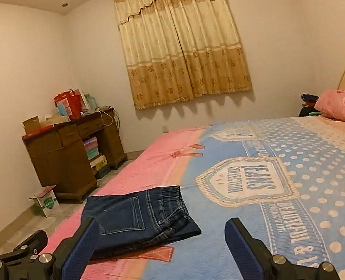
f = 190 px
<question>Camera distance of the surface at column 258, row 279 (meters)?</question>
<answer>0.068</answer>
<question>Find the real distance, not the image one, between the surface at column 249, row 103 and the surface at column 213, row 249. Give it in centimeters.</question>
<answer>218.2</answer>
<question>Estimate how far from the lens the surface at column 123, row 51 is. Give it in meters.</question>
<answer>2.345</answer>
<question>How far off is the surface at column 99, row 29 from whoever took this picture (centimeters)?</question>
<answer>231.8</answer>
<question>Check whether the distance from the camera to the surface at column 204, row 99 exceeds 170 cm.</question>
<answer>yes</answer>
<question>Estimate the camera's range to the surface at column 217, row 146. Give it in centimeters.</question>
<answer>97.6</answer>
